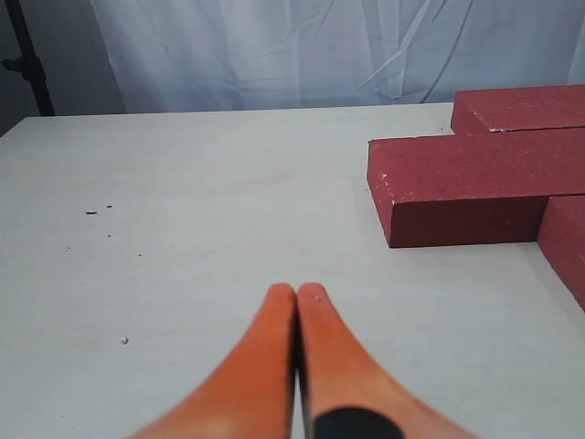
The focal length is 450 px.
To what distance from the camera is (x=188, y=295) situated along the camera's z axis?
359 millimetres

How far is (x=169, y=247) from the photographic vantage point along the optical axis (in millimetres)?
411

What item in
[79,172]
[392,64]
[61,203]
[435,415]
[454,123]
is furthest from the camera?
[392,64]

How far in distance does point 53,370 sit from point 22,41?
534 millimetres

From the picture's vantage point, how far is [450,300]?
13.55 inches

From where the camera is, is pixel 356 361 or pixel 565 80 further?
pixel 565 80

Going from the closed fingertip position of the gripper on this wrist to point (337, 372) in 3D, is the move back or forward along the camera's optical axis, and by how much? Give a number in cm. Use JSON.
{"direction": "back", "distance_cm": 4.4}

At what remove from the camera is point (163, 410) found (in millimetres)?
279

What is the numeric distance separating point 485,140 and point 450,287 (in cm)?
17.5

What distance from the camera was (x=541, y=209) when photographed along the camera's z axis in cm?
37.6

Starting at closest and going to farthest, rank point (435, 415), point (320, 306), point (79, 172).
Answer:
point (435, 415) → point (320, 306) → point (79, 172)

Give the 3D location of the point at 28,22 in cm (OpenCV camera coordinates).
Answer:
(-37.0, -24.9, 64.1)

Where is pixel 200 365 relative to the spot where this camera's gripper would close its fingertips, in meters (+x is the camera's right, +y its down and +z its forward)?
(-0.063, 0.080, 0.185)

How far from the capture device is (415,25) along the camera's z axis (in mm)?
639

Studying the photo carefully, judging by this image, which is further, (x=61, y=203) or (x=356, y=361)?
(x=61, y=203)

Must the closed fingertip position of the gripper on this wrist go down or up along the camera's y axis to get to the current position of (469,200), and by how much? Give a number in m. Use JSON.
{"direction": "up", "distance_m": 0.030}

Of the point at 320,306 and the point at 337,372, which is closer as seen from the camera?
the point at 337,372

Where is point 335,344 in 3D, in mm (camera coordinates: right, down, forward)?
(8, 27, 85)

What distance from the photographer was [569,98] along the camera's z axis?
52.8cm

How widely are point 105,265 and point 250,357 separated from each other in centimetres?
35.0

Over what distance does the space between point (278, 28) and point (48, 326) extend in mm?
479

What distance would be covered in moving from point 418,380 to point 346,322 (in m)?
0.063

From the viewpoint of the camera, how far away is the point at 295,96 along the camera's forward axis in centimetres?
69.7

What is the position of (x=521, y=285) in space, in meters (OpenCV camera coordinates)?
(0.180, 0.068, 0.355)

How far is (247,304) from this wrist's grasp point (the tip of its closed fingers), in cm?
23.7

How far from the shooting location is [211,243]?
1.354ft

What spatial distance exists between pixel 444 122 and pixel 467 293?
12.75 inches
